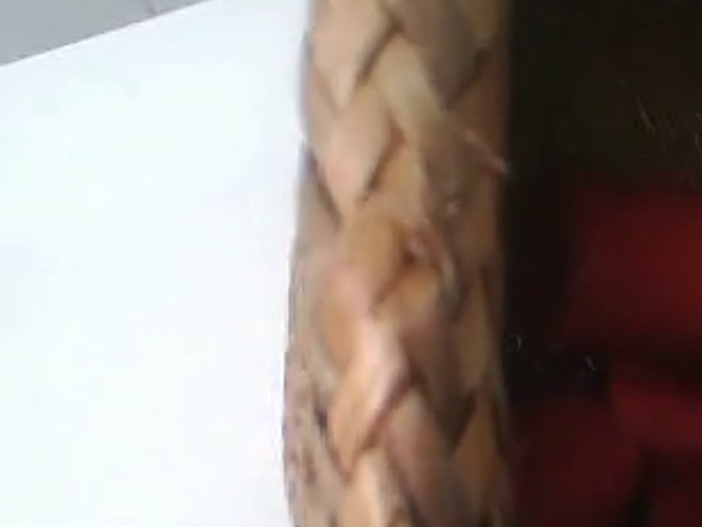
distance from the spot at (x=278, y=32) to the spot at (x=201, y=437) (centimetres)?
31.6 cm.
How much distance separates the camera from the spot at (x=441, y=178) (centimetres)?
7.2 cm.
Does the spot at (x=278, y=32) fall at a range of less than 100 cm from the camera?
Yes.
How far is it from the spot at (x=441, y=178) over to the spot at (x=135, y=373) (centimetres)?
42.5 cm.
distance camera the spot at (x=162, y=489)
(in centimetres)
43.2 cm.
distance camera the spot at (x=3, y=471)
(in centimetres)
44.9 cm.
